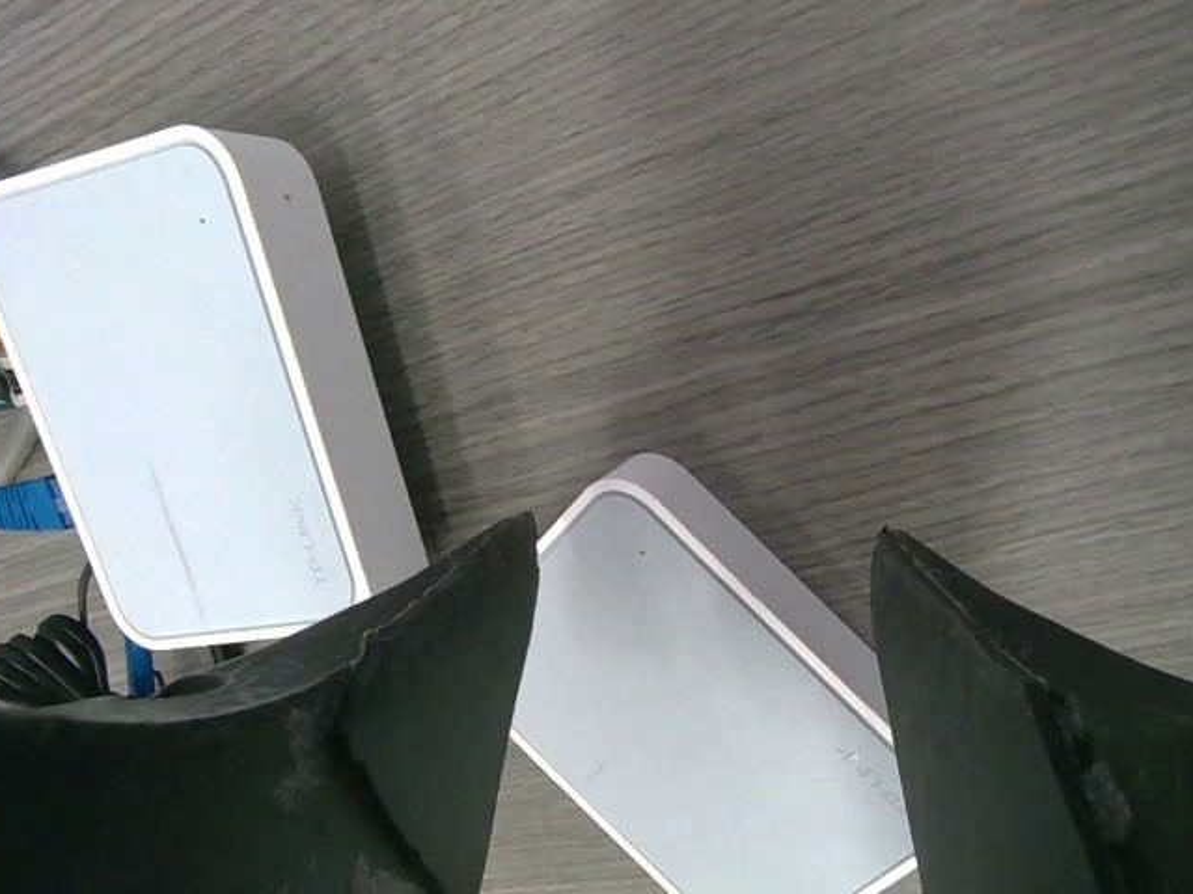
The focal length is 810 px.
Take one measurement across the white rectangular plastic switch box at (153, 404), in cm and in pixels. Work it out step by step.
Actual size: about 7.4 cm
Edges: (43, 441), (358, 336)
Size in pixels = sqrt((358 - 43)^2 + (441 - 336)^2) = 332 px
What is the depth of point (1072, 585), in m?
0.166
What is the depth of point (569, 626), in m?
0.175
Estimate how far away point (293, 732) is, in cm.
6.5
